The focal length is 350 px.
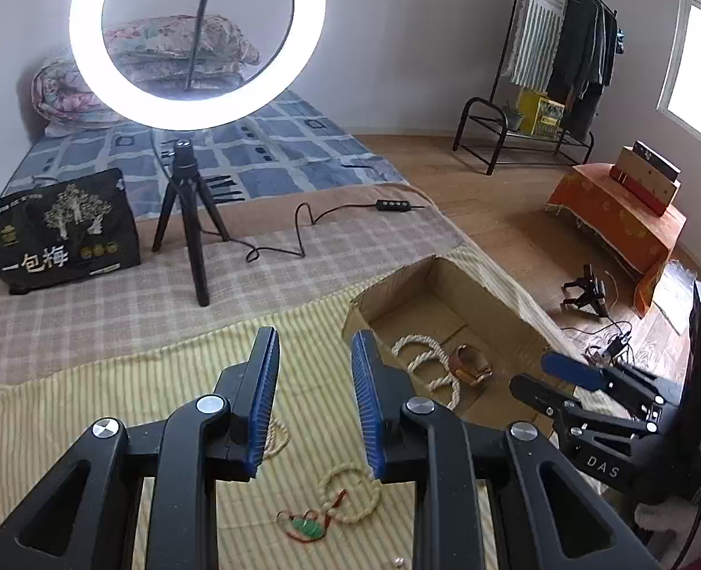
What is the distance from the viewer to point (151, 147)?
2.362 feet

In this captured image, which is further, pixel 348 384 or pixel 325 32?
pixel 325 32

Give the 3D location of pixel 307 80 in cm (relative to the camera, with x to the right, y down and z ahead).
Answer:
(-19.5, -99.8, 148.4)

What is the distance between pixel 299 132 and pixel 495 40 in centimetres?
181.9

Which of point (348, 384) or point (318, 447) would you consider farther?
point (348, 384)

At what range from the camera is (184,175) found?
35.4cm

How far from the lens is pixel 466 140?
6.876 ft

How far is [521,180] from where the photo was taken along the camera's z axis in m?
1.836

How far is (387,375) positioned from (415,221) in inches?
22.31

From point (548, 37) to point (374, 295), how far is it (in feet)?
6.999

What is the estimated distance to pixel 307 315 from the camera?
42.6 cm

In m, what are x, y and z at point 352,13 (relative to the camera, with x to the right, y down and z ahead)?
(0.048, -1.306, 1.317)

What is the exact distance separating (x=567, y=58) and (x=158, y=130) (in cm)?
227.8

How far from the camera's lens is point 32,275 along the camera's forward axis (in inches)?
12.78

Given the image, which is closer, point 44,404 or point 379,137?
point 44,404

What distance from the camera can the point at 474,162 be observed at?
188.4 centimetres

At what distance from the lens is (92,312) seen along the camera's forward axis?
1.154ft
